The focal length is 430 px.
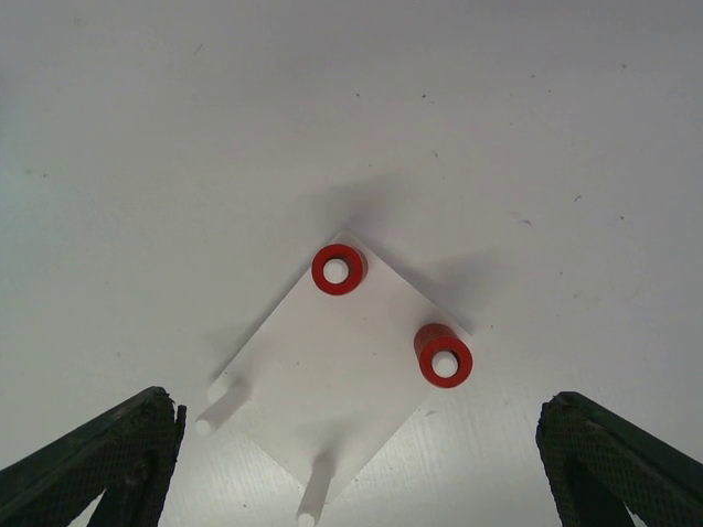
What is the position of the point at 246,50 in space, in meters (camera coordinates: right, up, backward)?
(-0.076, 0.155, -0.313)

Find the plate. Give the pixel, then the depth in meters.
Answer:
[330,362], 0.305 meters

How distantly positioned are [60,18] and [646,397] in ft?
1.669

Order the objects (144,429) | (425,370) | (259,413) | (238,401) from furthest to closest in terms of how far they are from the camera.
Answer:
(259,413)
(238,401)
(425,370)
(144,429)

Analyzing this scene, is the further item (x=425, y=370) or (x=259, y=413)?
(x=259, y=413)

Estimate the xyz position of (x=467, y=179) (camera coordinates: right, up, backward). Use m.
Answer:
(0.080, 0.059, -0.299)

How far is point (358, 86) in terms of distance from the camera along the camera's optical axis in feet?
1.003

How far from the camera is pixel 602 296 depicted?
0.960ft

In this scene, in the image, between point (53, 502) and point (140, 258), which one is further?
point (140, 258)

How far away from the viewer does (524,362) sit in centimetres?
29.9

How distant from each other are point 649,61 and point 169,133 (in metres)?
0.340

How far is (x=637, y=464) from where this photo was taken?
0.063 meters

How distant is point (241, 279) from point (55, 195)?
0.161 m

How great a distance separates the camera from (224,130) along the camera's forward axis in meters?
0.316

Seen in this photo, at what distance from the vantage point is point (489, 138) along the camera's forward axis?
0.297m

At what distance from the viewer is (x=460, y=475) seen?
1.003ft

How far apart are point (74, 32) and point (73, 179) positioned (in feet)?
0.365

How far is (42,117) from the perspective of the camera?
0.331m
